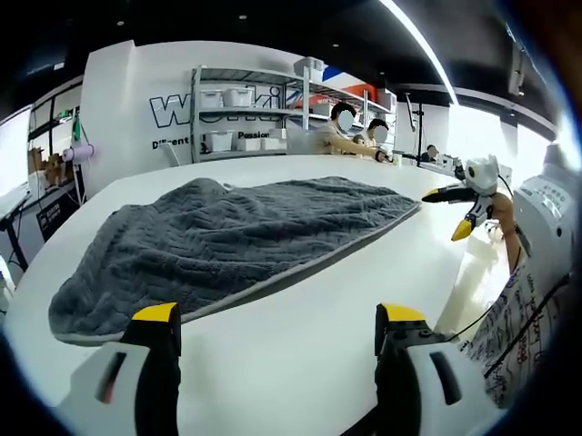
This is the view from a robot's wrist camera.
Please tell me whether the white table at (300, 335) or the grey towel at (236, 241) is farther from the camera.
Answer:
the grey towel
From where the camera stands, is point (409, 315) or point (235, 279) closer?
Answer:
point (409, 315)
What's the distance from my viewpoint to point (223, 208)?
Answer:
30.7 cm
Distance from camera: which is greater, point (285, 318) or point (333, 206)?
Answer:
point (333, 206)
